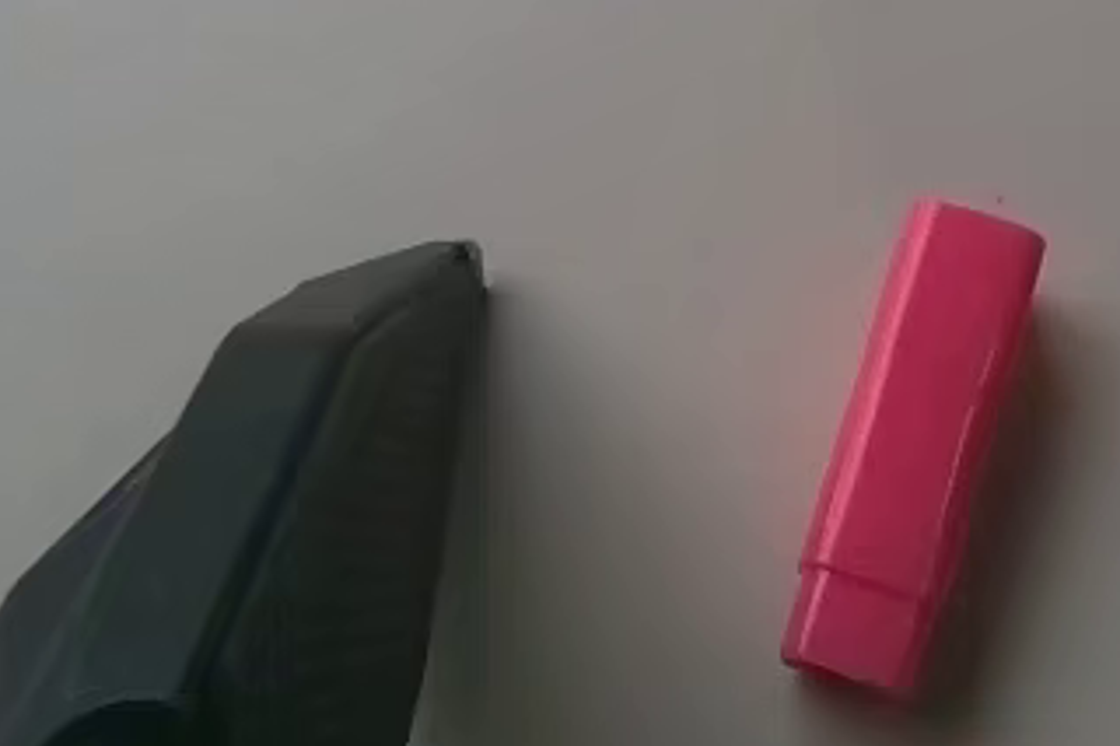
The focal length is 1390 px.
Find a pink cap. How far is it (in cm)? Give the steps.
Pixel: (880, 551)
Opposite edges: (847, 677), (978, 215)
Size in the image = sqrt((978 - 847)^2 + (677 - 215)^2) = 480 px
Physical size ≈ 3.1 cm
Depth = focal length * physical size / size in the image = 1390 * 3.1 / 480 = 9.0 cm
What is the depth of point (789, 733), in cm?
9.0
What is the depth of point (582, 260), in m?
0.10
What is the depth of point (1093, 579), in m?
0.09
